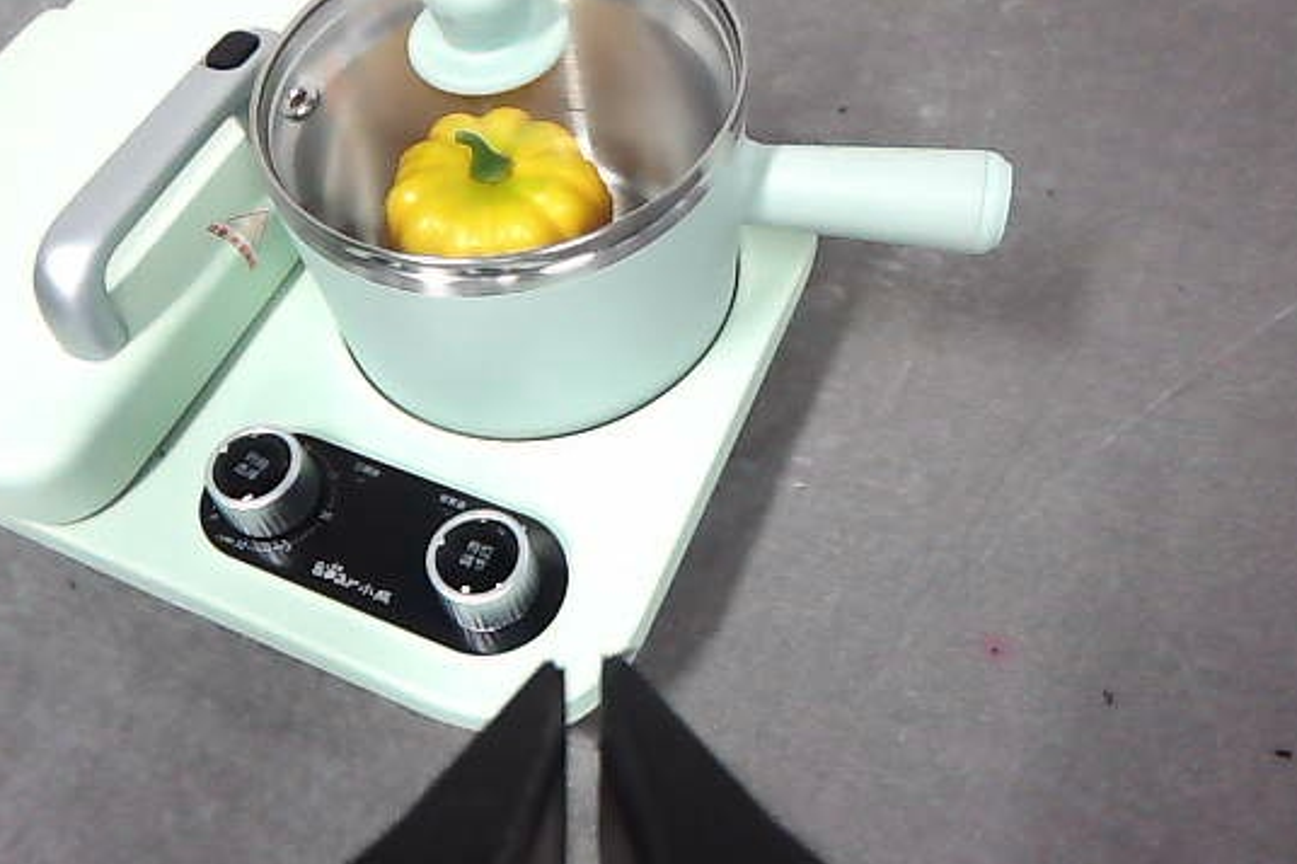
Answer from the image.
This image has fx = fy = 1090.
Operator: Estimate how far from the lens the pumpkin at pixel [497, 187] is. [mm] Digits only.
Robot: 375
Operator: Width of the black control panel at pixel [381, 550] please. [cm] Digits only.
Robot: 4.9
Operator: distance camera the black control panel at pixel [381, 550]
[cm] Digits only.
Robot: 35.8
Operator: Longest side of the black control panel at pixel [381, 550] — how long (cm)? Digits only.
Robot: 12.4
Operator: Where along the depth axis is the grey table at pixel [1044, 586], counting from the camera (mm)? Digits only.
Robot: 387
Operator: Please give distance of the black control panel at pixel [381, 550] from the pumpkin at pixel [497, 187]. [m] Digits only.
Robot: 0.130
